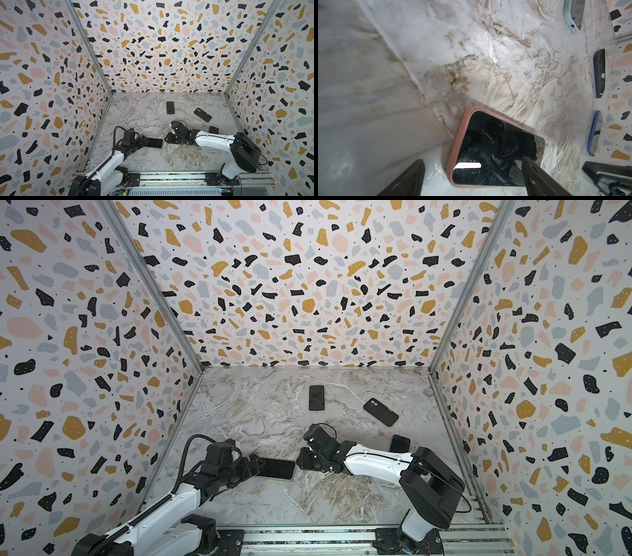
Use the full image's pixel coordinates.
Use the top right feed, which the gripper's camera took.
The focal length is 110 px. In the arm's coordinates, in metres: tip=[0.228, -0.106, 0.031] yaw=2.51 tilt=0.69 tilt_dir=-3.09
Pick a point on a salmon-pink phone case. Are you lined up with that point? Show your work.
Salmon-pink phone case: pixel (457, 144)
Where the gripper would land if it went straight down: (464, 159)
Gap right in the picture ≈ -0.006 m
Gap up in the picture ≈ 0.014 m
Picture right, in the arm's axes = (cos(yaw), sin(yaw)) = (cos(2.51), sin(2.51)) = (-0.807, 0.590)
Picture up, in the arm's axes = (-sin(yaw), cos(yaw)) = (-0.590, -0.807)
Move = gap right * picture right + gap up * picture up = -0.006 * (-0.807, 0.590) + 0.014 * (-0.590, -0.807) = (-0.003, -0.015) m
Target = tip + move = (0.228, -0.106) + (-0.003, -0.015) = (0.225, -0.121) m
Distance to move = sqrt((-0.003)^2 + (-0.015)^2) = 0.015 m
Lined up (within 0.02 m)? 0.015 < 0.02, so yes
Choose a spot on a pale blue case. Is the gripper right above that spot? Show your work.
Pale blue case: pixel (572, 15)
Where the gripper would land if it went straight down: (464, 159)
Gap right in the picture ≈ 0.249 m
Gap up in the picture ≈ 0.210 m
Picture right, in the arm's axes = (cos(yaw), sin(yaw)) = (cos(2.51), sin(2.51)) = (-0.807, 0.590)
Picture up, in the arm's axes = (-sin(yaw), cos(yaw)) = (-0.590, -0.807)
Move = gap right * picture right + gap up * picture up = 0.249 * (-0.807, 0.590) + 0.210 * (-0.590, -0.807) = (-0.325, -0.023) m
Target = tip + move = (0.228, -0.106) + (-0.325, -0.023) = (-0.097, -0.129) m
Distance to move = sqrt((-0.325)^2 + (-0.023)^2) = 0.326 m
Lined up (within 0.02 m)? 0.326 >= 0.02, so no
